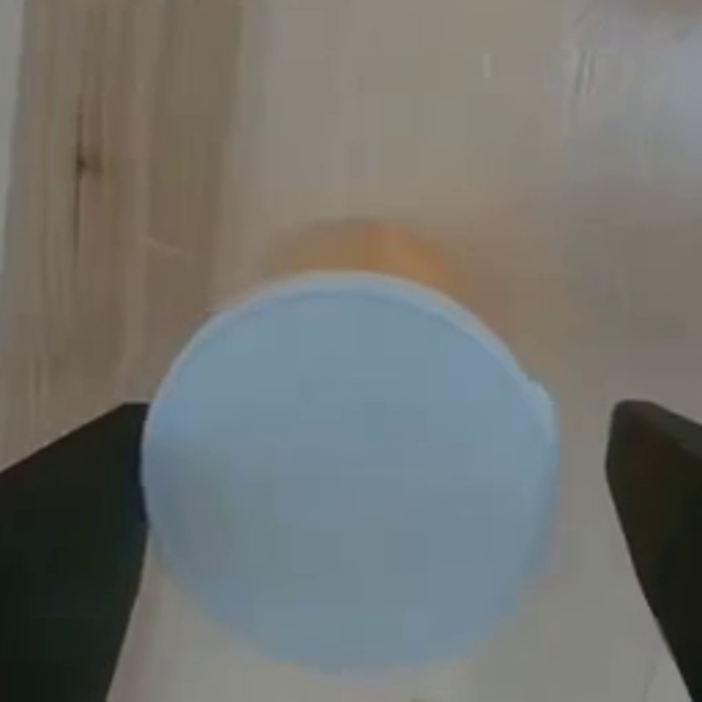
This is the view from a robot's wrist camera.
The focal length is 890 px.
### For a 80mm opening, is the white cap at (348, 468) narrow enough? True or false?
true

